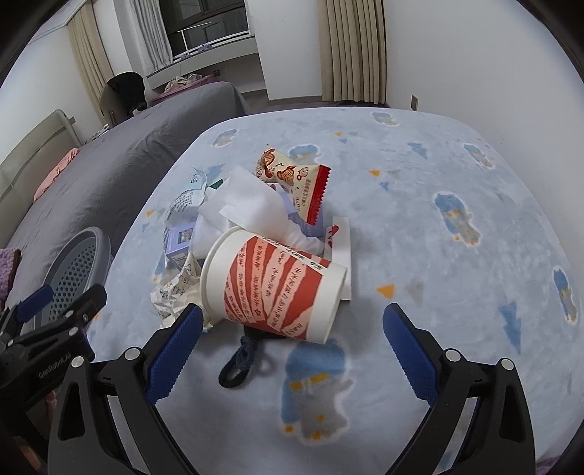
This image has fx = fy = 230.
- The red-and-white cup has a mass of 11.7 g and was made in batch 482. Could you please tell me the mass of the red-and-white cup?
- 11.7 g
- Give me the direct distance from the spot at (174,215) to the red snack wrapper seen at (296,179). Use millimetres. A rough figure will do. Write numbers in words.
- one hundred thirty-two millimetres
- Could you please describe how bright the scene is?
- Bright and evenly lit
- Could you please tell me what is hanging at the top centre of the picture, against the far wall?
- Beige curtain
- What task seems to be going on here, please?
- A robot gripper appears to be picking up or sorting a pile of litter.
